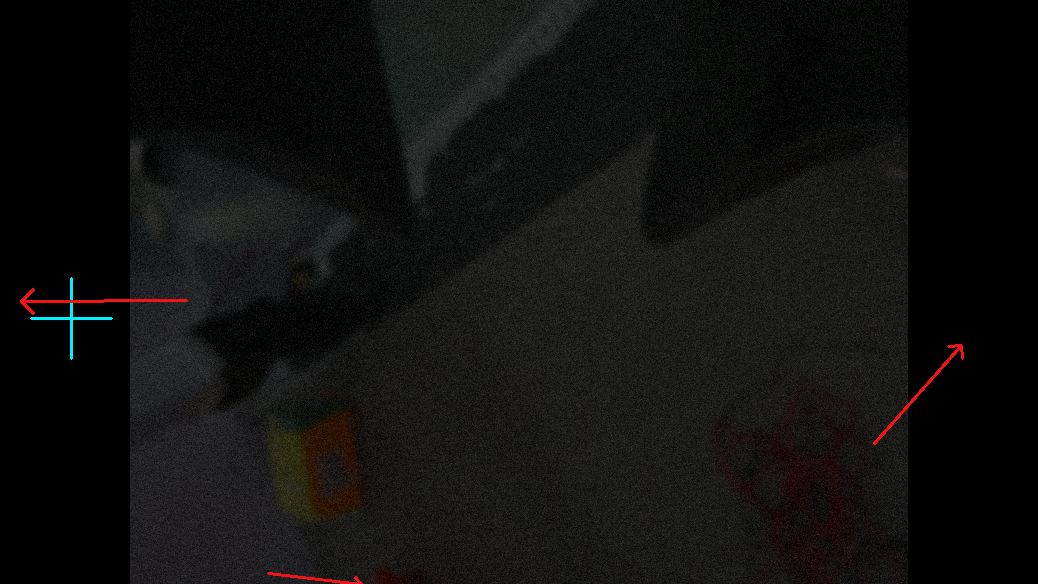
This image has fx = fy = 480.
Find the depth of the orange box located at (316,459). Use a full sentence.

Seen from the camera, the orange box located at (316,459) lies at a depth of 53 centimeters.

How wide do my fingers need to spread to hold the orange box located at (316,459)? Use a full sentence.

To grasp the orange box located at (316,459), the gripper must open about 10 centimeters.

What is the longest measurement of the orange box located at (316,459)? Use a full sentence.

At full length, the orange box located at (316,459) measures close to 14 centimeters.

